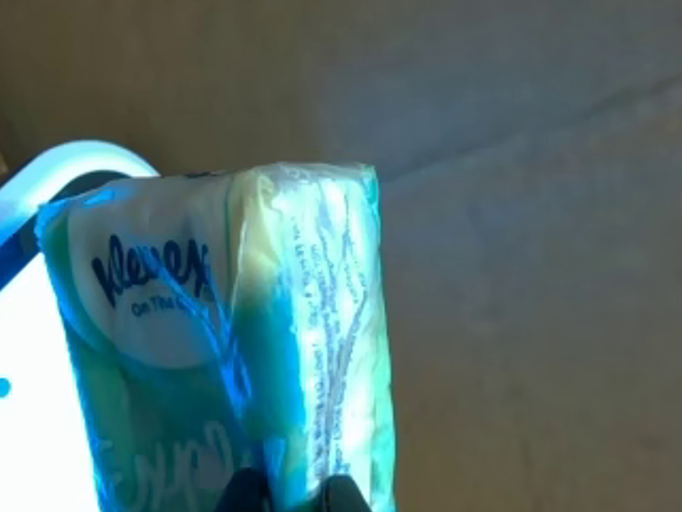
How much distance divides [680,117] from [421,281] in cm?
8.0

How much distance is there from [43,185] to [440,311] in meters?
0.117

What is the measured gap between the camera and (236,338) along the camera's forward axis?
84 mm

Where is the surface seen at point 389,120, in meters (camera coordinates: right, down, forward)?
(0.013, -0.037, 0.190)

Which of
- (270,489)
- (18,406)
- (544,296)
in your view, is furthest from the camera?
(544,296)

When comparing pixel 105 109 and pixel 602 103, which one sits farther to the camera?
pixel 105 109

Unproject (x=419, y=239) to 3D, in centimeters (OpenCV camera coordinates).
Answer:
(2.2, -0.5, 20.0)

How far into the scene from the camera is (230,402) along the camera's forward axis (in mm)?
88

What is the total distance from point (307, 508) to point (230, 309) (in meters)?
0.026

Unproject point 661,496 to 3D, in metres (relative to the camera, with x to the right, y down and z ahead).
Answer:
(0.093, 0.070, 0.203)

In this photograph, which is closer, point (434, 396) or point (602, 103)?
point (602, 103)

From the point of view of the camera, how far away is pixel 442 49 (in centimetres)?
17.8

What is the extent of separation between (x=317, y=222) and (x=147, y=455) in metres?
0.042

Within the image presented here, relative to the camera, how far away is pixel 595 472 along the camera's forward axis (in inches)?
8.20

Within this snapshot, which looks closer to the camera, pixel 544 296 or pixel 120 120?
pixel 544 296

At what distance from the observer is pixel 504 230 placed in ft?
0.623

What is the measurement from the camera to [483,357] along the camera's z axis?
0.680 feet

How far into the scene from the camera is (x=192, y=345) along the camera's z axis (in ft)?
0.294

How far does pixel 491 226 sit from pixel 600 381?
54 millimetres

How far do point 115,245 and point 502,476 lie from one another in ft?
0.550

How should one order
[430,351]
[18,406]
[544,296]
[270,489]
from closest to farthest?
[270,489]
[18,406]
[544,296]
[430,351]

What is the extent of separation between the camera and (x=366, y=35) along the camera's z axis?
18.5cm

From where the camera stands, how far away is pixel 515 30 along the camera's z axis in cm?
17.0
